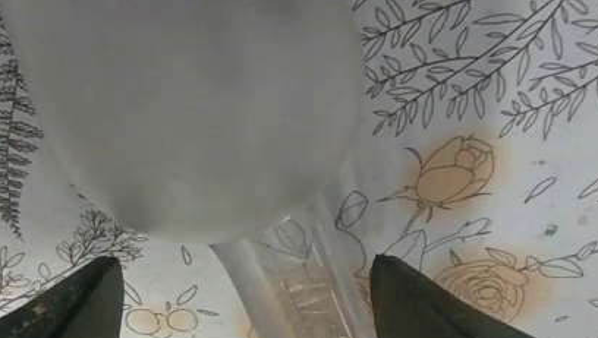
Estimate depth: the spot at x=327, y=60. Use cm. It's roughly 13.2 centimetres from the lens.
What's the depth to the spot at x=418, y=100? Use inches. Approximately 5.5 inches.
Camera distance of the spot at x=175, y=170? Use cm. Approximately 13.6 centimetres.
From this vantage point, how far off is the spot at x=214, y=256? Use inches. Estimated at 6.2 inches.
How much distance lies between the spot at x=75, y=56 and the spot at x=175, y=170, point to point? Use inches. I get 1.2 inches.
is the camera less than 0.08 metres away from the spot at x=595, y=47 No.
